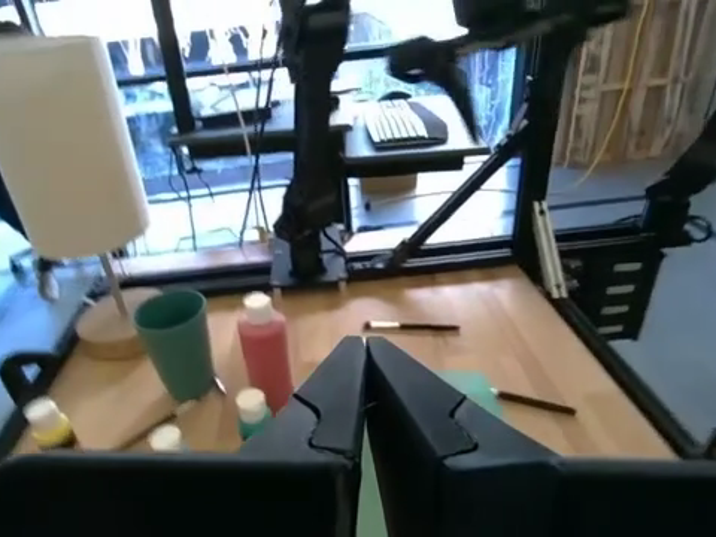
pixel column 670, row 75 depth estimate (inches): 135.1
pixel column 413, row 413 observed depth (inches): 2.7
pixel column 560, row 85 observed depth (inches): 26.8
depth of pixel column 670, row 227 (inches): 33.2
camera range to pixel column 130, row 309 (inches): 27.9
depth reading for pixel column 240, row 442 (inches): 20.9
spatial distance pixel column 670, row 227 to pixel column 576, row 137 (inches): 115.9
